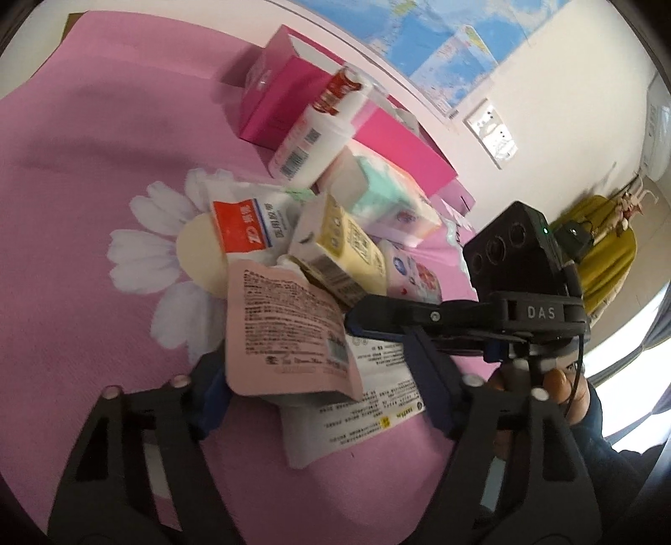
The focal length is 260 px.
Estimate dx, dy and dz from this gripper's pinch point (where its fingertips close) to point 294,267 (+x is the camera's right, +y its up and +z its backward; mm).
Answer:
(-16, 33, -8)

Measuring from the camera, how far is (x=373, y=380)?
0.455ft

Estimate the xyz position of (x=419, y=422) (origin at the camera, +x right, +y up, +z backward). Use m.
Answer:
(0.067, -0.114, -0.150)

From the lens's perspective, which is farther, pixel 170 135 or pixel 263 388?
pixel 170 135

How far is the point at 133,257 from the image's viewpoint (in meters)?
0.102

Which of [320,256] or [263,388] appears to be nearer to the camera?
[263,388]

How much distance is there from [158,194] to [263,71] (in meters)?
0.182

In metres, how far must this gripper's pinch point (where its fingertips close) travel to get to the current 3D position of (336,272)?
0.034

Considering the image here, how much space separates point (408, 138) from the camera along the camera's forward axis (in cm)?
24.7

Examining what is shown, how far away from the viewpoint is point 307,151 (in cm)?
18.6

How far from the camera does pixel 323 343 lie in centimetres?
11.0

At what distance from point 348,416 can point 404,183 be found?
7.88 inches

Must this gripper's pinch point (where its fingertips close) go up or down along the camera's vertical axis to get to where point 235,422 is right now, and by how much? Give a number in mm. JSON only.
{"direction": "down", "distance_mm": 35}

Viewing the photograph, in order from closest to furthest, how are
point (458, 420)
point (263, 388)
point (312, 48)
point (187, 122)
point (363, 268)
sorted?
point (458, 420), point (263, 388), point (363, 268), point (187, 122), point (312, 48)

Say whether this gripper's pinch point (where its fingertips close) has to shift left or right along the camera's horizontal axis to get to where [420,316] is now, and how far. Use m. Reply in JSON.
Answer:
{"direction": "right", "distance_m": 0.046}

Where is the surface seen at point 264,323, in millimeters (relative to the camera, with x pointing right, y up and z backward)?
(-25, -24, -100)

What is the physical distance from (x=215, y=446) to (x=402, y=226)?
0.747ft

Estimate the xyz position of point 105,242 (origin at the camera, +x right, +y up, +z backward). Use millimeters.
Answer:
(-110, 10, -94)

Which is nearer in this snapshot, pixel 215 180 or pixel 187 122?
pixel 215 180

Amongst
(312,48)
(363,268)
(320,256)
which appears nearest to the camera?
(320,256)

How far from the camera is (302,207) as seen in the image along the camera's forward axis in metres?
0.185

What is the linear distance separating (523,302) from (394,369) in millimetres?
93

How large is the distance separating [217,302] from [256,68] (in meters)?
0.282

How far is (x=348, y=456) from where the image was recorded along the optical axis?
10.9cm

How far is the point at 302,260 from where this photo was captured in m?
0.141

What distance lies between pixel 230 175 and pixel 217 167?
1.9 centimetres

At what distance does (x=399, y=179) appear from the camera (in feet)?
0.736
